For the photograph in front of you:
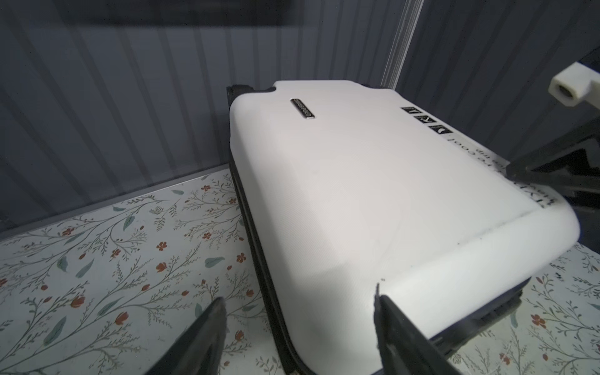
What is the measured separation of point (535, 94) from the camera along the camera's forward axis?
18.41 inches

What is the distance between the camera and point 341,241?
0.485 ft

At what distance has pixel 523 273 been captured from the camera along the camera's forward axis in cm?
17.3

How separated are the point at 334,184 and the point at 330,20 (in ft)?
1.638

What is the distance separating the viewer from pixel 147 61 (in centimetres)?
37.0

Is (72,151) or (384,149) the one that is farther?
(72,151)

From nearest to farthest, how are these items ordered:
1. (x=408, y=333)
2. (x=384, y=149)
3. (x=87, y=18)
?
1. (x=408, y=333)
2. (x=384, y=149)
3. (x=87, y=18)

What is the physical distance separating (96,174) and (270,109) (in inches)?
16.16

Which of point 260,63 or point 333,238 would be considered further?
point 260,63

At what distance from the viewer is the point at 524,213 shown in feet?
0.596

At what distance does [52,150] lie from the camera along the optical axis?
0.367 metres

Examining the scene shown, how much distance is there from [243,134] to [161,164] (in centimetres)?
34.3

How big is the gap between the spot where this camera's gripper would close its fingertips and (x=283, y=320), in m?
0.110

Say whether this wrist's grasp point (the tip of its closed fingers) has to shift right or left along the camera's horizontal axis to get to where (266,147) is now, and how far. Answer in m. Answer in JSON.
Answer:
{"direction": "left", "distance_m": 0.035}

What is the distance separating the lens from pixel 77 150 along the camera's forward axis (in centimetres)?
38.5

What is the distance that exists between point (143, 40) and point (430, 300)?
50.8 centimetres

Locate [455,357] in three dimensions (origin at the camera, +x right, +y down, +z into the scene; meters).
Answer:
(0.211, 0.216, 0.285)

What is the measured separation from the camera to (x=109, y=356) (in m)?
0.263

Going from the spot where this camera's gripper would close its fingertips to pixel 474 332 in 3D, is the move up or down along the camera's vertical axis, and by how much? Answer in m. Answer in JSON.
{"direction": "down", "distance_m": 0.055}

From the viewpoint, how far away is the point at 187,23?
1.216 feet

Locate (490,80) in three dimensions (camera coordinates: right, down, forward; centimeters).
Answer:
(47.2, -24.8, 52.1)

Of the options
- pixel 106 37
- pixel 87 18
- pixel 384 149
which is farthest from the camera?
pixel 106 37

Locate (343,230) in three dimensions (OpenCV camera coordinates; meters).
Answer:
(0.031, 0.029, 0.154)

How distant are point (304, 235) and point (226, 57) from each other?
42.8cm

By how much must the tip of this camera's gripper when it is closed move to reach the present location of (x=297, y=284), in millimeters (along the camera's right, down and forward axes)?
(-1, 12, 51)

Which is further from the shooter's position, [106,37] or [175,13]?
[175,13]

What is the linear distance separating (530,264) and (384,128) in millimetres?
179
